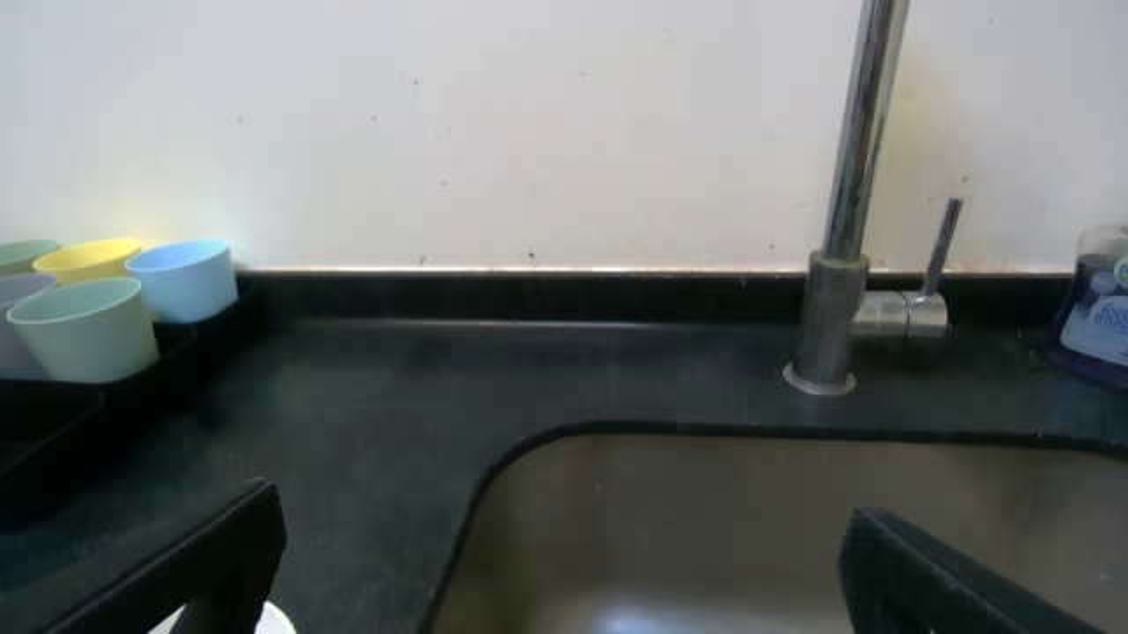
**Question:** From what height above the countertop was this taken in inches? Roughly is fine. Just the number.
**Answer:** 10

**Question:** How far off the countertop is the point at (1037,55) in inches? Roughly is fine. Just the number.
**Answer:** 8

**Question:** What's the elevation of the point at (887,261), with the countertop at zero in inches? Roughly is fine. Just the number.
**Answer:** 2

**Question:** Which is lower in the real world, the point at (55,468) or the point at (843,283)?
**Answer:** point at (55,468)

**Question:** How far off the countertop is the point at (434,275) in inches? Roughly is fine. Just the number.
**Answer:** 2

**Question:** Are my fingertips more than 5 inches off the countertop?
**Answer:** yes

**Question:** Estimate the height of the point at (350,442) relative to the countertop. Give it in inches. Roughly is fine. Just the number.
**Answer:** 0

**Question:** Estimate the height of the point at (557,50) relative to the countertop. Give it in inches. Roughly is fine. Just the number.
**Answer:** 9

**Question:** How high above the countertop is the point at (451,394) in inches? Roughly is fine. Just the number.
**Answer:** 0

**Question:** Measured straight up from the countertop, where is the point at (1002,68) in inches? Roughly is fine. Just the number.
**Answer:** 8

